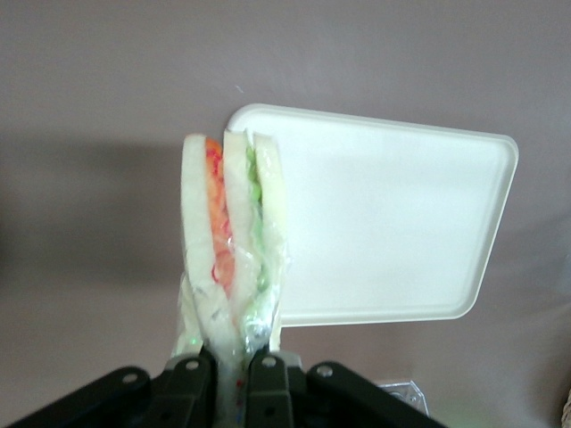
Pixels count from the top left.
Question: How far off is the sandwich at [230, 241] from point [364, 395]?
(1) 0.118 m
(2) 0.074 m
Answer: (2) 0.074 m

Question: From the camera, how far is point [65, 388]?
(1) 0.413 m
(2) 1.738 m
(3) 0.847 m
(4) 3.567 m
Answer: (1) 0.413 m

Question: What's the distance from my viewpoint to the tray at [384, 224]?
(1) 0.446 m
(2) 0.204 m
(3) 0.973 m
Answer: (1) 0.446 m

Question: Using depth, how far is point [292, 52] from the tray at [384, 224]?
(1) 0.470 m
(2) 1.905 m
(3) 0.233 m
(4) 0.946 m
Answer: (3) 0.233 m

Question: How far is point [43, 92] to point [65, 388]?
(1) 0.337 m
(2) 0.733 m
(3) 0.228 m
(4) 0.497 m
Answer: (1) 0.337 m

